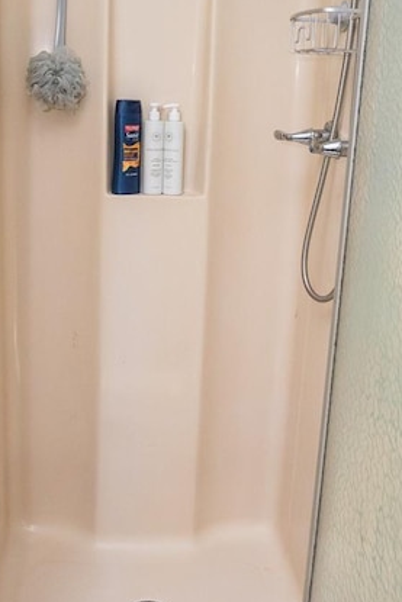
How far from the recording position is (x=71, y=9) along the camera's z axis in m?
1.69

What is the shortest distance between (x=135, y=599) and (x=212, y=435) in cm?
47

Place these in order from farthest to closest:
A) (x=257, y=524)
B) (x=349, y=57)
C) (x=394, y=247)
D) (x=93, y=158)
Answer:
1. (x=257, y=524)
2. (x=93, y=158)
3. (x=349, y=57)
4. (x=394, y=247)

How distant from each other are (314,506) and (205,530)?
0.66 metres

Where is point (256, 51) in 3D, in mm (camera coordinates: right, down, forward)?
(139, -643, 1788)

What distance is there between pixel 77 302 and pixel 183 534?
740mm

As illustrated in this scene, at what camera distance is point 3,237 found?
1.78 meters

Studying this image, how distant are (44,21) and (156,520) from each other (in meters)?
1.39

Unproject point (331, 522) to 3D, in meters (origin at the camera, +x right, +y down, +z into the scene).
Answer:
(0.25, 0.42, 1.41)

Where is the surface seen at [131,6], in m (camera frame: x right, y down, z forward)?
(-0.18, -0.74, 1.72)

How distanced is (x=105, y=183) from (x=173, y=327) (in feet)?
1.40

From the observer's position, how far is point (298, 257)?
6.31 feet

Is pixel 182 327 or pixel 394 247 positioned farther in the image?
pixel 182 327

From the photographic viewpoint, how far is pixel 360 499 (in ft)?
4.05

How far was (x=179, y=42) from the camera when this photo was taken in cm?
176

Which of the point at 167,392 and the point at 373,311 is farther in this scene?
the point at 167,392

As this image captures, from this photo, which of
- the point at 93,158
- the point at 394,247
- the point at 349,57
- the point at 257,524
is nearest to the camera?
the point at 394,247

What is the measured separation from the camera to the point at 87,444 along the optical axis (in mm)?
1970

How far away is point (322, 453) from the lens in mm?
1456

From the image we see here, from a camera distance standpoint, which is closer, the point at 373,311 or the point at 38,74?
the point at 373,311

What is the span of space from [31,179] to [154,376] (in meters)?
0.63

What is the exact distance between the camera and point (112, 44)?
1.74 m

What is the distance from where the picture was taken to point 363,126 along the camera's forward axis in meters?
1.25
